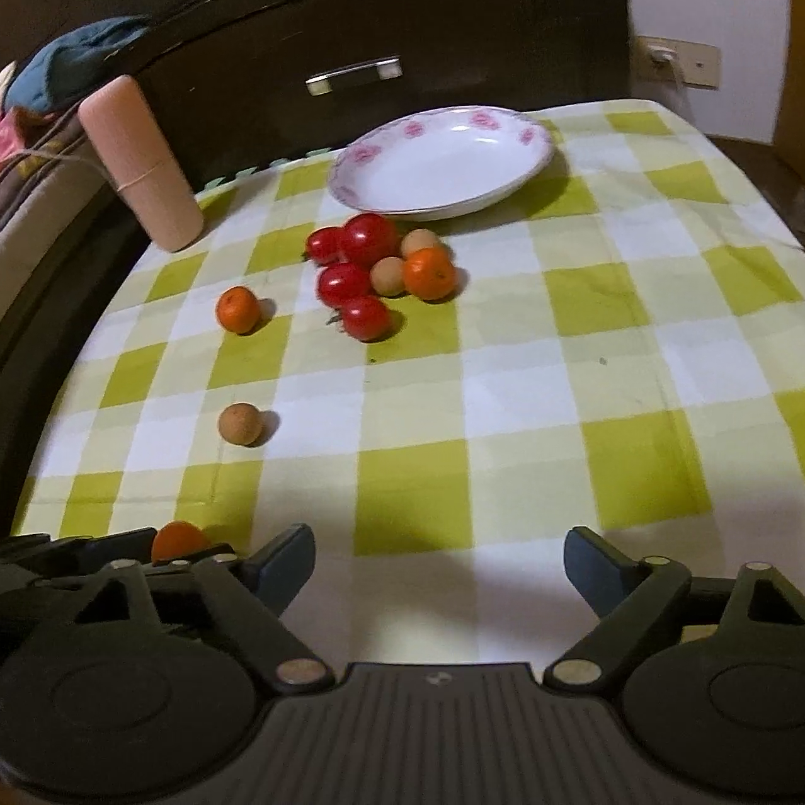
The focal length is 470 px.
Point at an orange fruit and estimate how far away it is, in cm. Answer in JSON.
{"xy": [428, 271], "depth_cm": 26.3}
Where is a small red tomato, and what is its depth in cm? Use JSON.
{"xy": [369, 237], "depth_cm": 27.9}
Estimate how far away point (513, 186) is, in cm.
27.9
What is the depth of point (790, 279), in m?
0.225
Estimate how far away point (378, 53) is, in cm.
34.1
